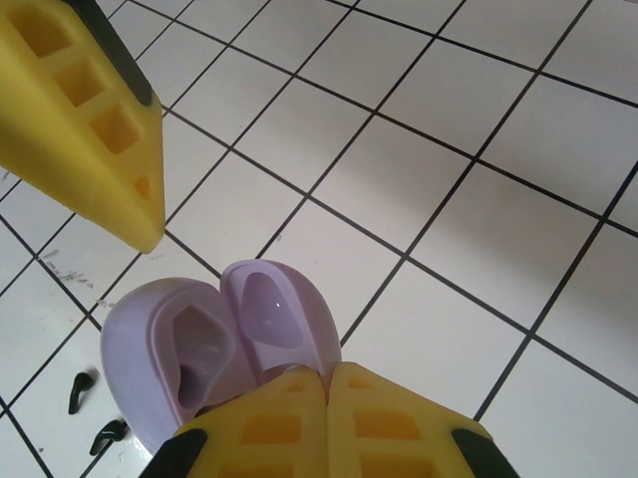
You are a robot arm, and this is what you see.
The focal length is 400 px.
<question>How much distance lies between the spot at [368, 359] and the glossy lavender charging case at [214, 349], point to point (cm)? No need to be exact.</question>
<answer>About 21 centimeters.</answer>
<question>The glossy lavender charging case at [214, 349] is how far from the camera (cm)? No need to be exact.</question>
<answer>About 9 centimeters.</answer>
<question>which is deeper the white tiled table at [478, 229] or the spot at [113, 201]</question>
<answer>The white tiled table at [478, 229].</answer>
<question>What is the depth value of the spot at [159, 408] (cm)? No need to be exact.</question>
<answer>About 8 centimeters.</answer>
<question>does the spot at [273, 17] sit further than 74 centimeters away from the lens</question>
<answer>No.</answer>
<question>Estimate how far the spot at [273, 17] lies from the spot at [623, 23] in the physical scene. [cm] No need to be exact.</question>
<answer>About 33 centimeters.</answer>
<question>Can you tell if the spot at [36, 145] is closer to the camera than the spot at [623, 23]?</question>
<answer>Yes.</answer>
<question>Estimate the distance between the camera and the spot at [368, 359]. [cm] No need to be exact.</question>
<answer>About 28 centimeters.</answer>
